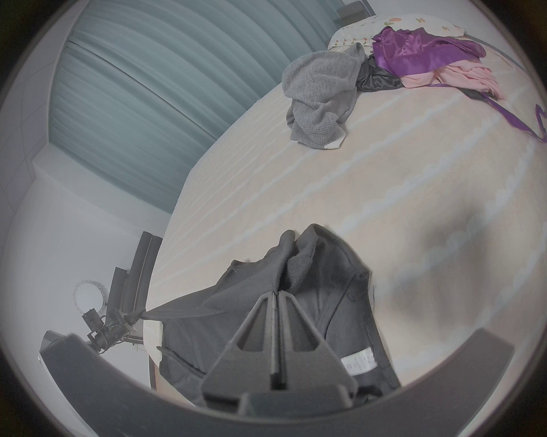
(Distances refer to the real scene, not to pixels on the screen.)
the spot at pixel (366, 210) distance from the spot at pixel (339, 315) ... 11.2 cm.
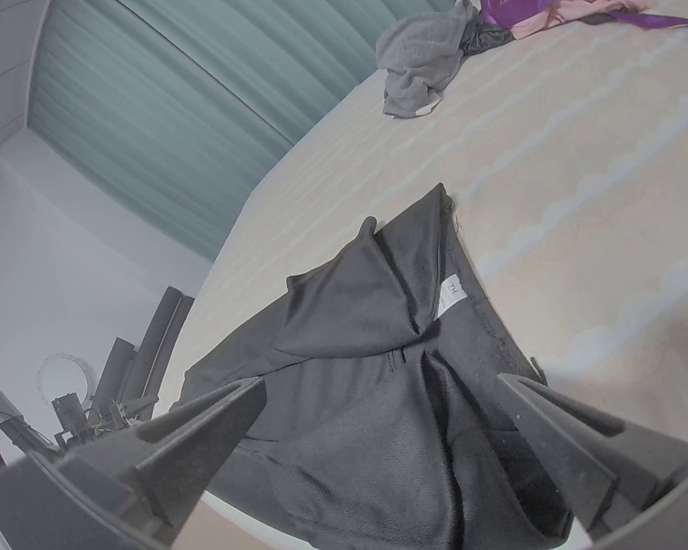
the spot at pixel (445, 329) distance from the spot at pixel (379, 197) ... 19.0 cm.
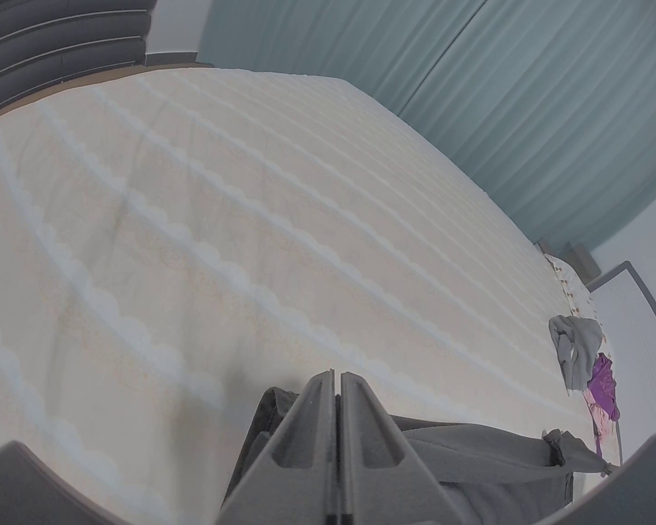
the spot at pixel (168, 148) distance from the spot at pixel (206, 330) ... 20.9 cm.
